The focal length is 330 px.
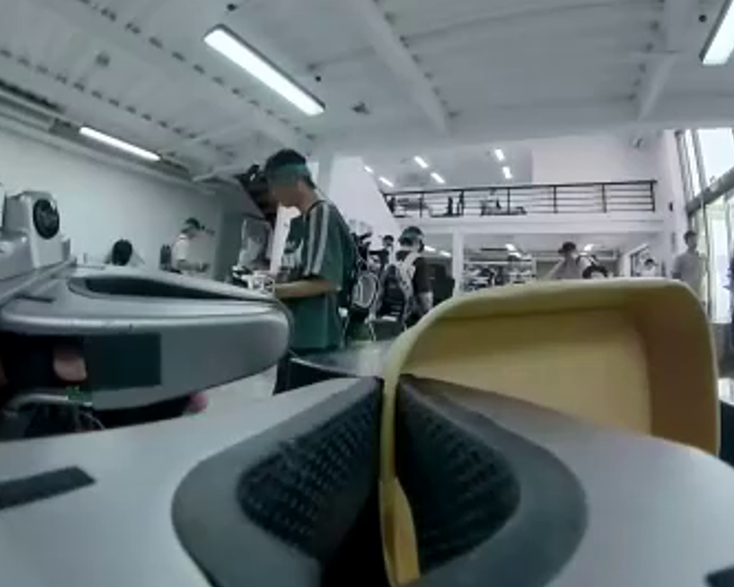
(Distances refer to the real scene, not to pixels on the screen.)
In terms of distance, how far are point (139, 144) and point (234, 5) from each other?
3.67 m

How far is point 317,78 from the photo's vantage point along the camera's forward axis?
2769 mm

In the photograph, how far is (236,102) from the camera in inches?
127.80

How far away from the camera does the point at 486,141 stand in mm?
3161

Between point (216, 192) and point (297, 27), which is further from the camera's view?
point (216, 192)

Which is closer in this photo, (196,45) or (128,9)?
(128,9)

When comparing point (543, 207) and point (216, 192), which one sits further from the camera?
point (216, 192)

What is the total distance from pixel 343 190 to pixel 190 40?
8.402 ft

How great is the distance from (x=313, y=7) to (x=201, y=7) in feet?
3.09

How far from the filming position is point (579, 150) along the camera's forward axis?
4.29m

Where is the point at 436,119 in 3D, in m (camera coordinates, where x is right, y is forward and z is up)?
(0.711, 3.041, 1.761)

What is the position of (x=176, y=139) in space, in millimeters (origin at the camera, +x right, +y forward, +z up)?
(-2956, 4342, 2195)

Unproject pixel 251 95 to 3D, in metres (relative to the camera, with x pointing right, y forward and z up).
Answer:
(-1.344, 3.193, 2.149)

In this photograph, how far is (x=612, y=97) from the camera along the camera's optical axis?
2373 mm

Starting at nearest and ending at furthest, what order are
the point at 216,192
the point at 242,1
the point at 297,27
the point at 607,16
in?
1. the point at 607,16
2. the point at 242,1
3. the point at 297,27
4. the point at 216,192

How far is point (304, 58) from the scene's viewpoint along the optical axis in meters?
2.46

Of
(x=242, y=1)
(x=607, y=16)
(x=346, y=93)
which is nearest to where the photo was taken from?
(x=607, y=16)

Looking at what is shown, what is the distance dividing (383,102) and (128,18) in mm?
2616

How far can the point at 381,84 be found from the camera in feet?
9.10

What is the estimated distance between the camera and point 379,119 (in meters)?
3.51

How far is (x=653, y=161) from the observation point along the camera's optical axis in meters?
3.77

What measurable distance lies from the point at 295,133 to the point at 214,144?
4.921ft

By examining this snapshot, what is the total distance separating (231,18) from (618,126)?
145.06 inches
